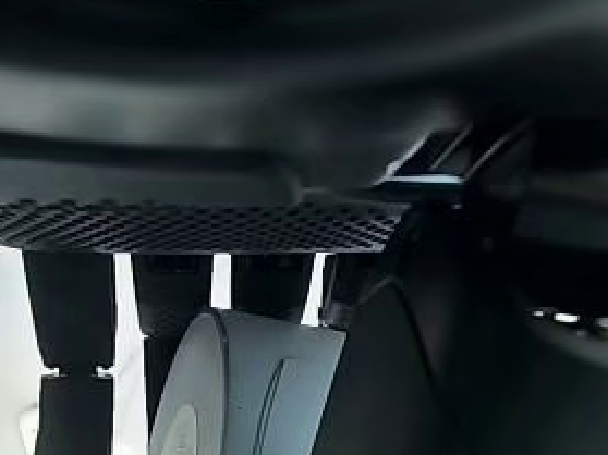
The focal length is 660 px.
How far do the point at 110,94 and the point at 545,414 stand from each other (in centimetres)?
4.5

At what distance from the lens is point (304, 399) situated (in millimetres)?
94

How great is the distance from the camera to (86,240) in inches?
3.78

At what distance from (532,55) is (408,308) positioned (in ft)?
0.079

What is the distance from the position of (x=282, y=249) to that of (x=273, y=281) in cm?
4.8

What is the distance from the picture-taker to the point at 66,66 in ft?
0.179

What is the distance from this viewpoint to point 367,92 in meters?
0.057

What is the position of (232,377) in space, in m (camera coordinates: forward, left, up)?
(0.097, 0.011, -0.022)

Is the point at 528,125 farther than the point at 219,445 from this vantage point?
No

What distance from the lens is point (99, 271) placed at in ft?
0.457

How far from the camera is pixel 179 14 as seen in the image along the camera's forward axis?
54 mm

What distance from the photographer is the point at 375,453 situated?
0.220 ft

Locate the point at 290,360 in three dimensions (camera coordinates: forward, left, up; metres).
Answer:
(0.099, 0.002, -0.020)

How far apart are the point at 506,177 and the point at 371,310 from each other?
1.9cm

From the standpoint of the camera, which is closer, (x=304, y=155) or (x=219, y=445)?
(x=304, y=155)

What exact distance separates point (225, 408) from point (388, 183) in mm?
44

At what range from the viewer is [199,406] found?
4.07 inches

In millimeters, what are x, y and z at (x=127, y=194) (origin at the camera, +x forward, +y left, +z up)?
(67, 18, 3)

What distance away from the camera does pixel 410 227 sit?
0.071m

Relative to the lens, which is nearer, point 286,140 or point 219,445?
point 286,140
